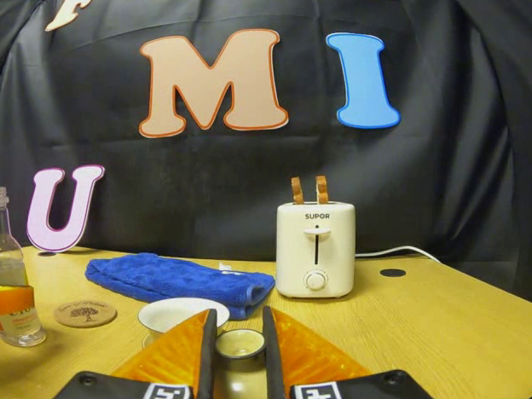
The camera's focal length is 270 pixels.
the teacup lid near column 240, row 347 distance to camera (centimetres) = 11.5
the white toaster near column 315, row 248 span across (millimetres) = 127
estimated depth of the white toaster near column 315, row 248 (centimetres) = 40.5
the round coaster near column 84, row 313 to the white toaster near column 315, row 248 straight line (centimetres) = 36.8
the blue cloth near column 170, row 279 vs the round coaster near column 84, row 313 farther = blue cloth
